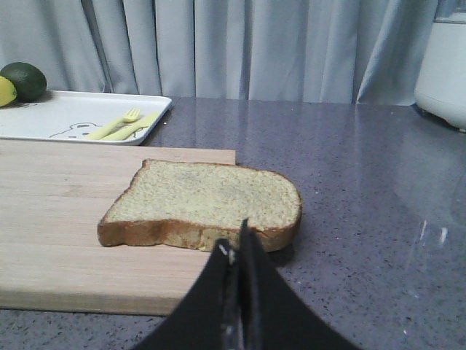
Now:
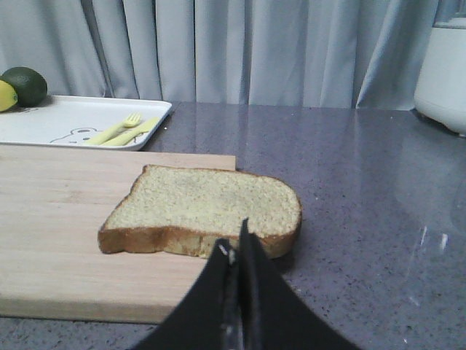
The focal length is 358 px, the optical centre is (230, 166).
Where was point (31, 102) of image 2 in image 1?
[30, 97]
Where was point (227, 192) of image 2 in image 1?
[227, 186]
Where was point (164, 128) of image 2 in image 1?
[164, 123]
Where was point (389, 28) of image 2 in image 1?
[389, 22]
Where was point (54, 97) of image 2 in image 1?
[54, 92]
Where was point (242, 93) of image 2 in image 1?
[241, 89]
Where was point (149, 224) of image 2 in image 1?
[149, 217]
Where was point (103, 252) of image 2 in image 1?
[102, 245]
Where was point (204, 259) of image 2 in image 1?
[204, 252]
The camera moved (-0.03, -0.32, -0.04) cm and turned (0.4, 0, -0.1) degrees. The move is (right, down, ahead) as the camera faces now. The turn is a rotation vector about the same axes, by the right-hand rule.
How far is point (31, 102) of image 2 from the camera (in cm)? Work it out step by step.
Same point in image 1: (30, 97)
Lens distortion: small
Without the rotation = (30, 97) rotated by (-0.4, 0, 0.1) degrees = (30, 99)
Shift in y = 99 - 102 = -3 px, too small to triangulate
Estimated depth ≈ 64.5 cm
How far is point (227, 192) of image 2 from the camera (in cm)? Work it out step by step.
Same point in image 1: (227, 186)
Lens distortion: small
Without the rotation = (227, 186) rotated by (-0.4, 0, 0.1) degrees = (227, 189)
Shift in y = 189 - 192 = -3 px, too small to triangulate
Estimated depth ≈ 30.6 cm
